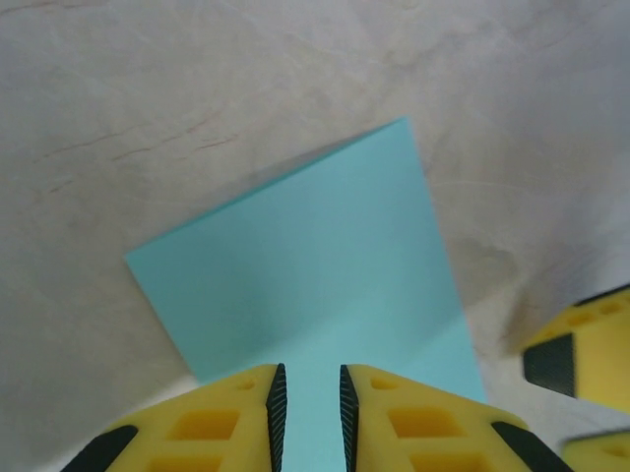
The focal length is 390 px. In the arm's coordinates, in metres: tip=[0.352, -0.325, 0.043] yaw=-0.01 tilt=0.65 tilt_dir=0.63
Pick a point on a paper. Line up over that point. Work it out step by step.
Paper: at (318, 272)
Where the gripper would land: (272, 353)
Offset right in the image ≈ 0.015 m
Offset up in the image ≈ 0.022 m
Image right, in the arm's axes = (cos(yaw), sin(yaw)) = (cos(-0.01), sin(-0.01)) = (1.000, -0.010)
Image up, in the arm's axes = (-sin(yaw), cos(yaw)) = (0.010, 1.000)
Move = offset right × image right + offset up × image up = 0.015 × (1.000, -0.010) + 0.022 × (0.010, 1.000) = (0.015, 0.022) m
Target = tip + move = (0.352, -0.325) + (0.015, 0.022) = (0.367, -0.303) m
Length of the move = √(0.015² + 0.022²) = 0.027 m
Lined up before moving (within 0.02 m)? 0.027 ≥ 0.02, so no
